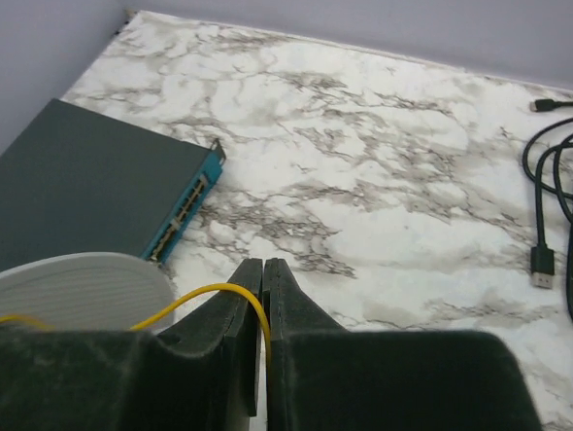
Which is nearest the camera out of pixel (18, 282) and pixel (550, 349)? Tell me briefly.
Going with pixel (18, 282).
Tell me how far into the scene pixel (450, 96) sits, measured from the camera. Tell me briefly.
Estimated at 19.8 in.
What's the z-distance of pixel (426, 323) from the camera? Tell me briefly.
Pixel (426, 323) sits about 14.8 in away.
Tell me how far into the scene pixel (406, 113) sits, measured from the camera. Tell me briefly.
The camera is 19.7 in from pixel (406, 113).
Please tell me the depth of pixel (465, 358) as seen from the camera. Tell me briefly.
I'd say 1.3 in.
